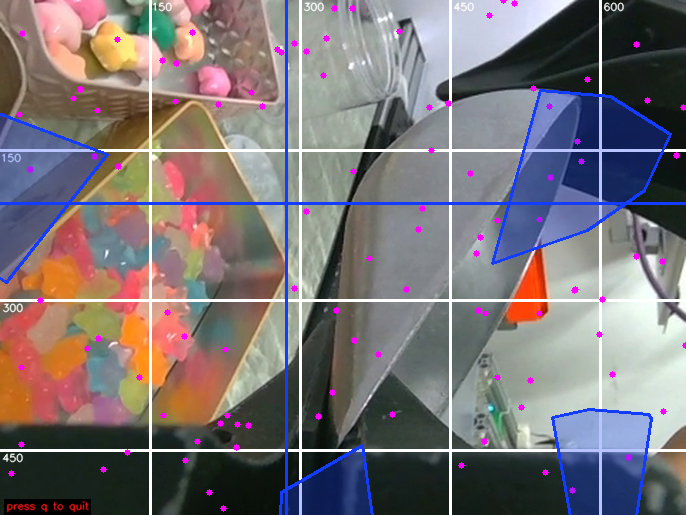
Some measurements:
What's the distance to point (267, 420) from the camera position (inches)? about 3.3 inches
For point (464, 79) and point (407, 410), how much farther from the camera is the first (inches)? about 5.3 inches
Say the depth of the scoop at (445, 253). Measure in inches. about 3.8 inches
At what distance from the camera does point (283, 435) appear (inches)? about 3.0 inches
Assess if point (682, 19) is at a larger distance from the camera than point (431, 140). yes
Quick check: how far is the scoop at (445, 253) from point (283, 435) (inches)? about 1.6 inches
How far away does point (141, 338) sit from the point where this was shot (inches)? about 10.9 inches
